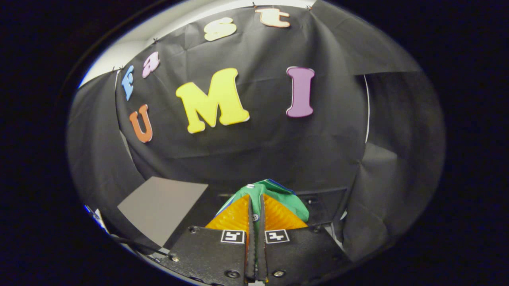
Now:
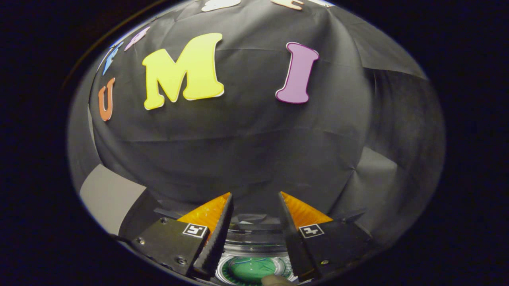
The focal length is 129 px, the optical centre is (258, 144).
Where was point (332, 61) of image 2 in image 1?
[326, 74]
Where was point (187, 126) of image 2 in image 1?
[225, 143]
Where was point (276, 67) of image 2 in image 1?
[282, 91]
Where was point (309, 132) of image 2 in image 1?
[318, 137]
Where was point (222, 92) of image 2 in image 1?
[248, 117]
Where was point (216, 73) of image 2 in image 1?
[241, 103]
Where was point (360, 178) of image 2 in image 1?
[366, 170]
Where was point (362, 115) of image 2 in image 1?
[358, 117]
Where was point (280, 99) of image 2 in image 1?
[290, 115]
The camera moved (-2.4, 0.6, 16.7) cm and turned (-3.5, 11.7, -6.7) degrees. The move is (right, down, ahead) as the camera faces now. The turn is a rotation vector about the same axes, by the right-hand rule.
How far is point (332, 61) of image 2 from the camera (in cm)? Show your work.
Match in image 1: (326, 74)
Lens distortion: too large to triangulate
Estimated depth ≈ 33.0 cm
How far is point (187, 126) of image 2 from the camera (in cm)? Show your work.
Match in image 1: (225, 143)
Lens distortion: too large to triangulate
Estimated depth ≈ 44.3 cm
